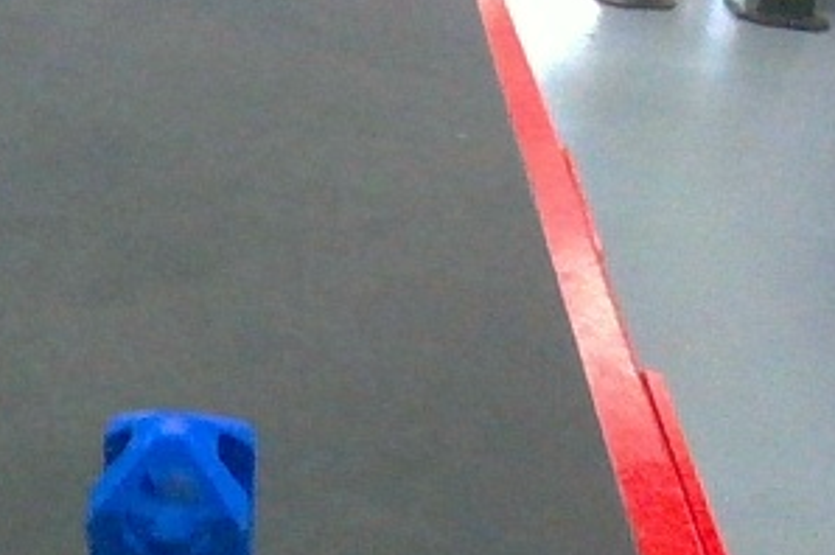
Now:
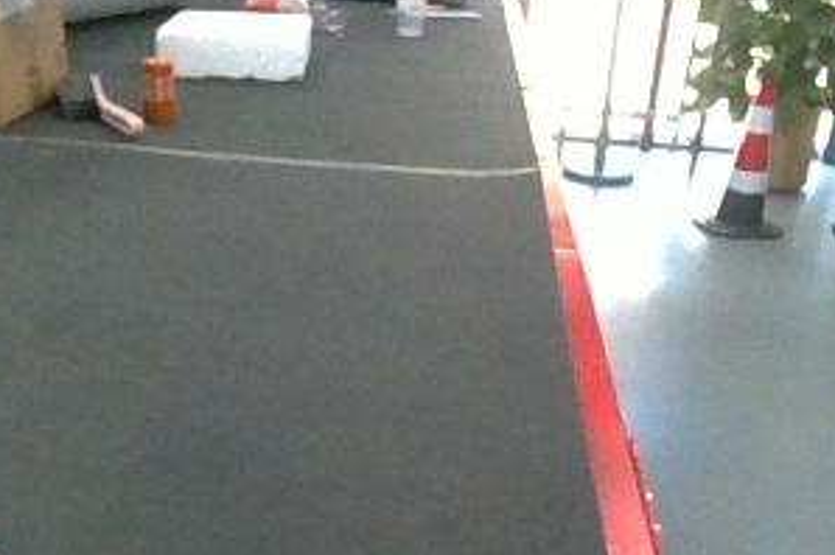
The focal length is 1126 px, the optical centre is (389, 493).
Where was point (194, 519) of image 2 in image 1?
[92, 219]
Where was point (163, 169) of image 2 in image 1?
out of view
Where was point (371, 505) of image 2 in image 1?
[290, 208]
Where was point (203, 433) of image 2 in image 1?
[93, 133]
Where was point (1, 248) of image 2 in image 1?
out of view
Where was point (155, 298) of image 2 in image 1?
out of view
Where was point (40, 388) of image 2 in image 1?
out of view
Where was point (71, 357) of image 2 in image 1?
out of view
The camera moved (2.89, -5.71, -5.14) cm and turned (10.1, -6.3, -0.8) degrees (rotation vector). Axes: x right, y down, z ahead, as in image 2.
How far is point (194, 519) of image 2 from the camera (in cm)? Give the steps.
Match in image 1: (92, 219)
Lens distortion: small
With the camera's turn undone = (92, 219) rotated by (-10.1, 6.3, 0.8) degrees = (230, 423)
Parallax in y = 423 - 519 = -96 px
Pixels from centre = 423 - 493 = -70 px
Depth = (focal length * move down - pixels from centre * move ahead) / parallax = (1126 * (-5.71) - (-70) * (-5.14)) / (-96) = (-6429.46 - 359.8) / (-96) = -6789.26 / (-96) = 70.7 cm
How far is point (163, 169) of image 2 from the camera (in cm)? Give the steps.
Match in image 1: out of view, so can't triangulate
Estimated depth ≈ 137.5 cm
